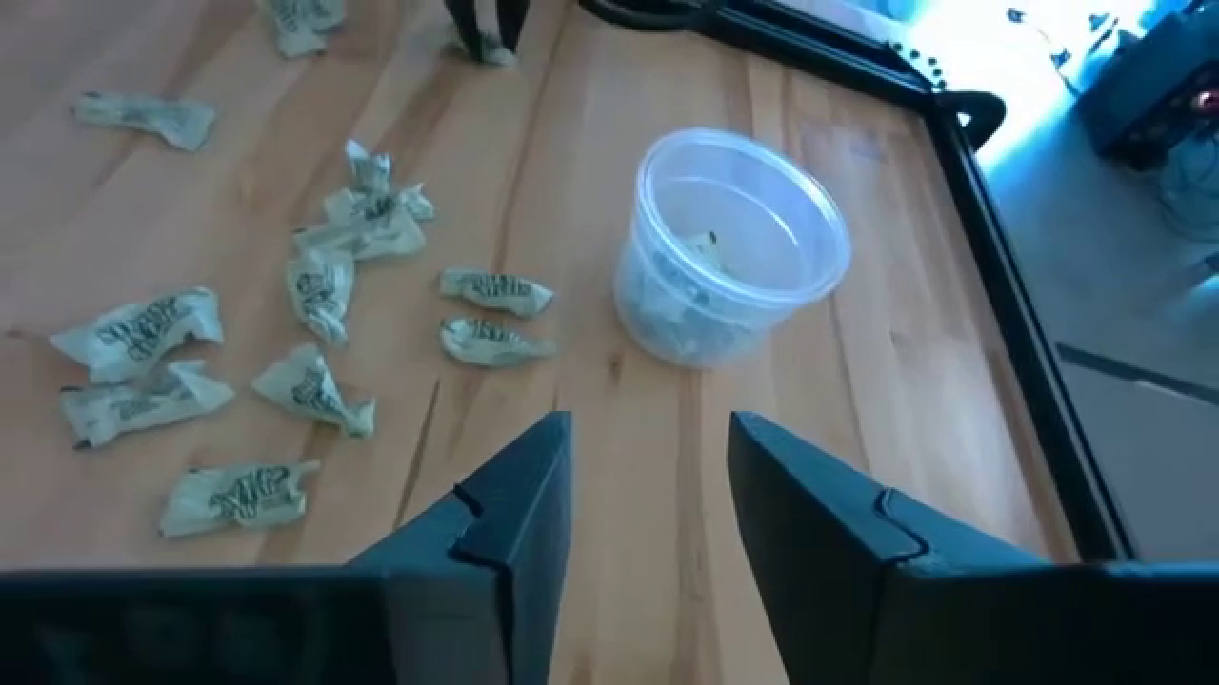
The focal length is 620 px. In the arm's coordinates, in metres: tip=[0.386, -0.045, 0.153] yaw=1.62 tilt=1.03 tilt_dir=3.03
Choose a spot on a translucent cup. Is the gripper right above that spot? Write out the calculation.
Translucent cup: at (738, 246)
Spot straight below the gripper: (523, 637)
Error right in the picture ~ 0.098 m
Error up in the picture ~ 0.196 m
Picture right, in the arm's axes = (cos(yaw), sin(yaw)) = (cos(1.62), sin(1.62)) = (-0.049, 0.999)
Picture up, in the arm's axes = (-sin(yaw), cos(yaw)) = (-0.999, -0.049)
Move = error right * picture right + error up * picture up = 0.098 * (-0.049, 0.999) + 0.196 * (-0.999, -0.049) = (-0.201, 0.088) m
Goal = tip + move = (0.386, -0.045) + (-0.201, 0.088) = (0.185, 0.043) m
Length of the move = sqrt((-0.201)**2 + 0.088**2) = 0.219 m
Lined up (within 0.02 m)? 0.219 >= 0.02, so no
